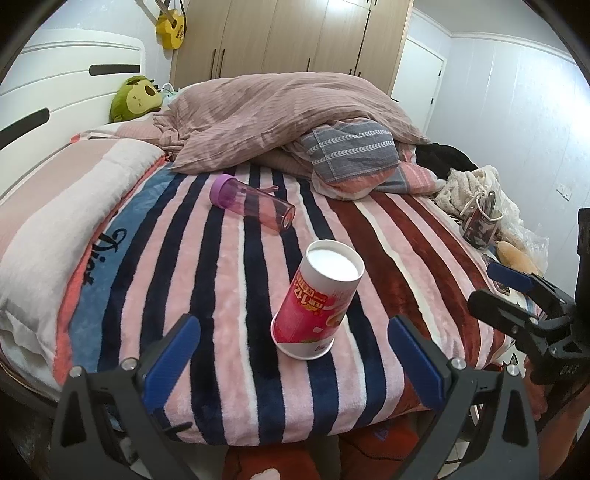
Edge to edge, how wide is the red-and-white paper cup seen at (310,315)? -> 60 millimetres
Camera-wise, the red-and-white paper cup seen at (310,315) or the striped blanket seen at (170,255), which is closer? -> the red-and-white paper cup
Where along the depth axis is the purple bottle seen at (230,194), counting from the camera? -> 424 millimetres
